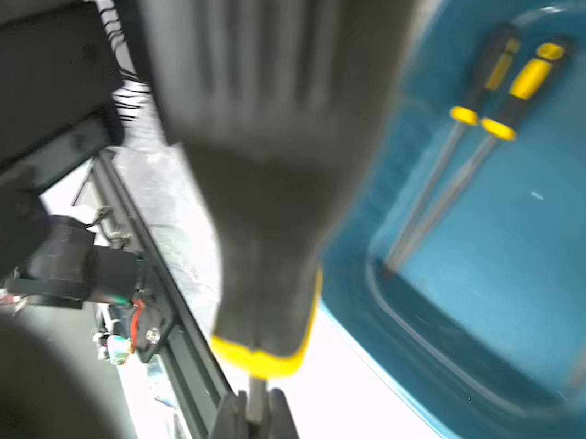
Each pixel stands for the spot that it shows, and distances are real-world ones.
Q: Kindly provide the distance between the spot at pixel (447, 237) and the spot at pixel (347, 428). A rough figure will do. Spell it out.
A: fourteen centimetres
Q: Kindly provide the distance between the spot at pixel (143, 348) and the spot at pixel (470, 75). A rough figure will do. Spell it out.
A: forty centimetres
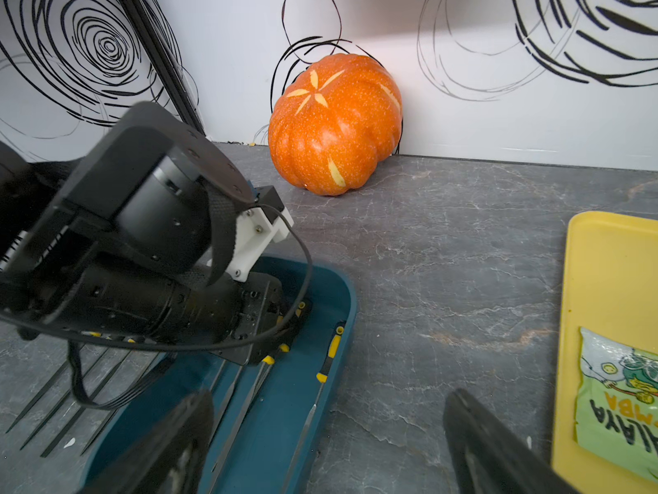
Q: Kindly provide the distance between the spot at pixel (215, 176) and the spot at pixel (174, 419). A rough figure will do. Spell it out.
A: ten centimetres
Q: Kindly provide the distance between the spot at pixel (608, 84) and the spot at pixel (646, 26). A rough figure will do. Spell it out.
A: six centimetres
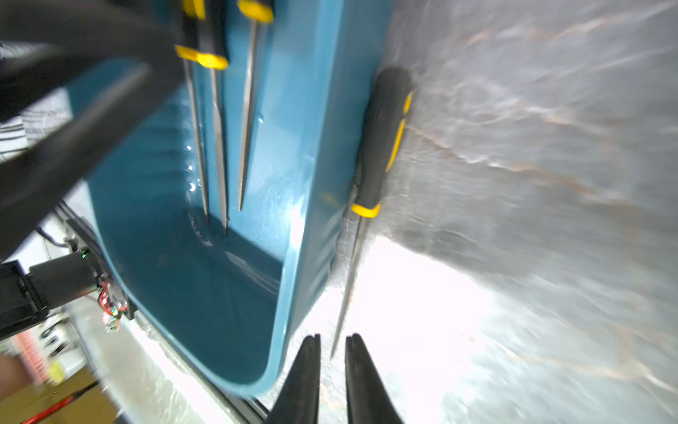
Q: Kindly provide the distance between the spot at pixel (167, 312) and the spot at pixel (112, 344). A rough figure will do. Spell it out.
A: fifty-one centimetres
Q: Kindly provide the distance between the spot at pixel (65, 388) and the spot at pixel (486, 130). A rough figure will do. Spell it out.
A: one hundred ten centimetres
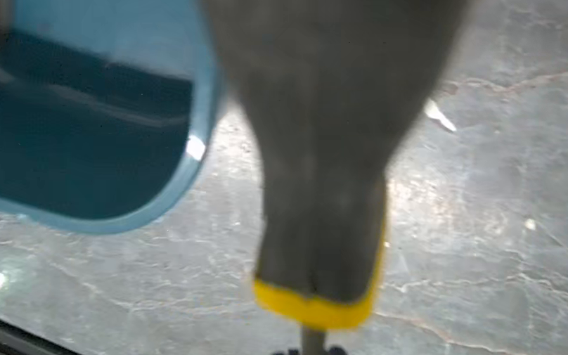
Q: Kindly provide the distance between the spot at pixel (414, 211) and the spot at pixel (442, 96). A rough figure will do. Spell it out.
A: five centimetres
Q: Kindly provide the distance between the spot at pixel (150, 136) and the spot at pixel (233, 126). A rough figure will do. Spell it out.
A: four centimetres
